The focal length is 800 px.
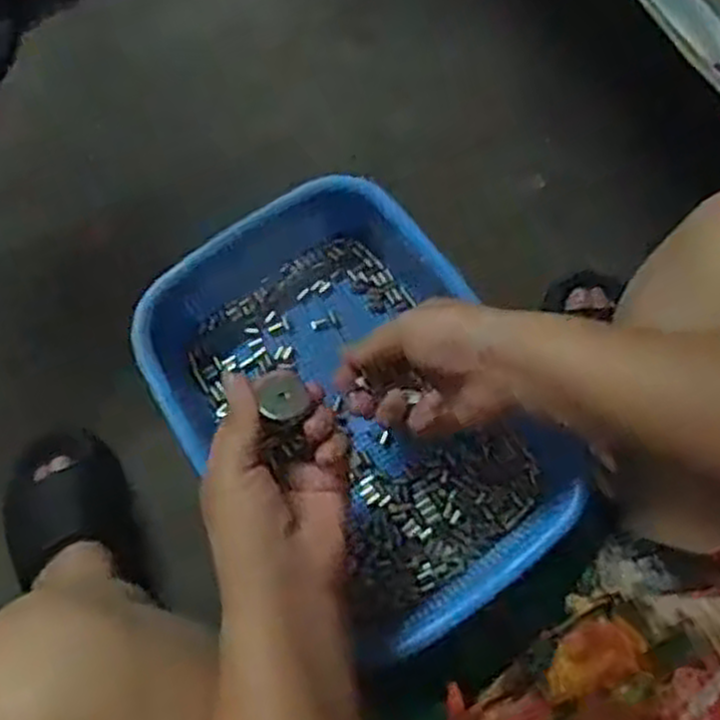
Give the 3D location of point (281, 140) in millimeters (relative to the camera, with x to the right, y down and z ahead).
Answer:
(-103, -287, 1019)

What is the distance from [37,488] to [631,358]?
604 millimetres

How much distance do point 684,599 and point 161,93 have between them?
2.809 ft

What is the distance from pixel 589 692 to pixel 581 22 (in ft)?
2.27

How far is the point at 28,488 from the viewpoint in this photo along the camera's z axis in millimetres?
797

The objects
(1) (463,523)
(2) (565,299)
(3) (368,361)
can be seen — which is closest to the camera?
(3) (368,361)

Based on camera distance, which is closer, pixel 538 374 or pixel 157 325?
pixel 538 374

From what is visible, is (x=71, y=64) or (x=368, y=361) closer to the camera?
(x=368, y=361)

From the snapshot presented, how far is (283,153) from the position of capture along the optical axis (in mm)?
1022

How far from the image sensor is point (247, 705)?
38.8 cm

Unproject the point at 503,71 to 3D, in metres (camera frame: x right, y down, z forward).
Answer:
(0.169, -0.341, 0.911)

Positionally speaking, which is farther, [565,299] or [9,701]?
[565,299]

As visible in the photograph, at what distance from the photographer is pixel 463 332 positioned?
458 mm

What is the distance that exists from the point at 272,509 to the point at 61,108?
2.499 ft

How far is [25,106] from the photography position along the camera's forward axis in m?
0.98

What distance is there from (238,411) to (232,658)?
0.386 ft

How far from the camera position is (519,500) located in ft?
1.86

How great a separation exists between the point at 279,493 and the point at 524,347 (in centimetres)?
15.3

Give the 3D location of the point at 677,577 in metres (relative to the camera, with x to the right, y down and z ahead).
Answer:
(0.179, 0.119, 0.470)

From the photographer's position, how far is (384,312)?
0.60 m

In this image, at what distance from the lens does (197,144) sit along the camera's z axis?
1.01 metres

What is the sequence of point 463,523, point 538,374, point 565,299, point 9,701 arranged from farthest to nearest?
point 565,299 → point 463,523 → point 538,374 → point 9,701

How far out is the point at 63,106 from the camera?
98.7 centimetres
